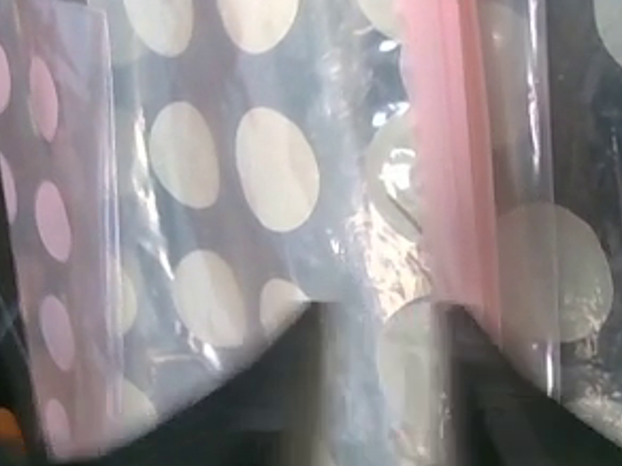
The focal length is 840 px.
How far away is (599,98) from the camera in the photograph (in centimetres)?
14.4

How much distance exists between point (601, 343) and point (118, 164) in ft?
0.539

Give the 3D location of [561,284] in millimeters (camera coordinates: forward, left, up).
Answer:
(160, -49, -10)

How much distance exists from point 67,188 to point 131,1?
0.084 m

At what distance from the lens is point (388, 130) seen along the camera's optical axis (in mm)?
173

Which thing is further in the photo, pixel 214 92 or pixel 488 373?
pixel 214 92

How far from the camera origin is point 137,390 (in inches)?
11.09

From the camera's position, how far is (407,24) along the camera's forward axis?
16.4cm

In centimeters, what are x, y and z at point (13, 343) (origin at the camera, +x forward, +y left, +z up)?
(38.9, 13.2, -4.9)

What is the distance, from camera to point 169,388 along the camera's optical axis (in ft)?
0.874

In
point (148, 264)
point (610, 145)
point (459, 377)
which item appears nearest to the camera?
point (459, 377)

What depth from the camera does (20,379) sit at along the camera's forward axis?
1.297 feet

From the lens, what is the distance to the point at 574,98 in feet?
0.484

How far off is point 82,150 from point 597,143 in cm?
18.6

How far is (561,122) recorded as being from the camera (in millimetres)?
150

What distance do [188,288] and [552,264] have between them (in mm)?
121

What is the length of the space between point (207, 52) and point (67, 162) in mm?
101

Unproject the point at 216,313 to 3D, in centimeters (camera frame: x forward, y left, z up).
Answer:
(24.0, 2.6, -2.3)

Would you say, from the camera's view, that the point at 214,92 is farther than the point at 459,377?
Yes

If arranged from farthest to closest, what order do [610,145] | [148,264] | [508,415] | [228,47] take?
[148,264] > [228,47] > [610,145] > [508,415]

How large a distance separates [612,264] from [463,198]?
0.103 ft

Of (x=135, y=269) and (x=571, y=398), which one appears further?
(x=135, y=269)

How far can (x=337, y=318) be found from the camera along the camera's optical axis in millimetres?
197
